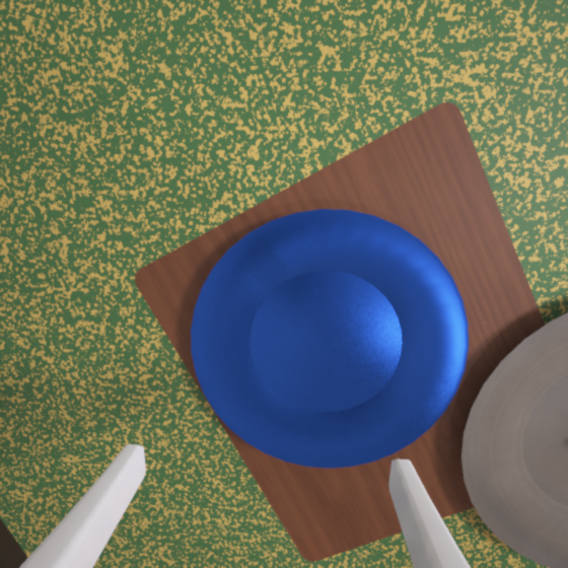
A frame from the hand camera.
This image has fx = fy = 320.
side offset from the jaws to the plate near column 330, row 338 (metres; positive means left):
-0.04
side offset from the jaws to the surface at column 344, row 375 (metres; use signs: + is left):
-0.05
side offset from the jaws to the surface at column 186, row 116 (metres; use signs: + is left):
0.07
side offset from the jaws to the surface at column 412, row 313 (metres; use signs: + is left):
-0.10
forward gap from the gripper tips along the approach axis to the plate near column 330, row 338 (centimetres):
13
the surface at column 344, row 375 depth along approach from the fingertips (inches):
5
